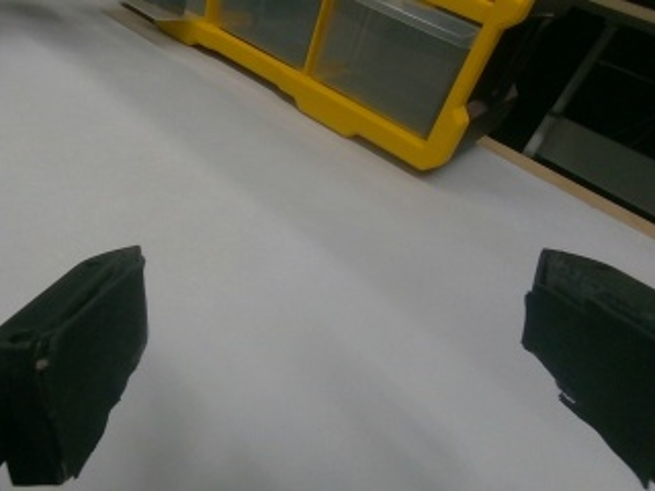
Comparing the spot at <572, 201> and the spot at <631, 156>, the smaller distance from the camera belongs to the spot at <572, 201>.
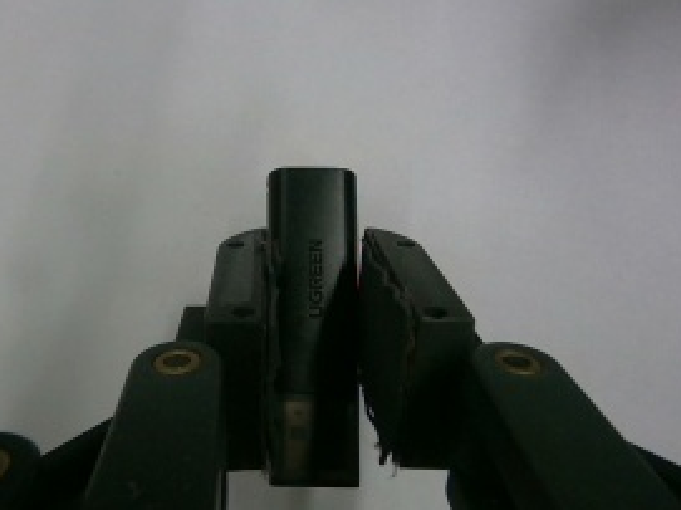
Comparing the spot at <368, 33> and the spot at <61, 146>, the smaller distance from the camera belongs to the spot at <61, 146>.
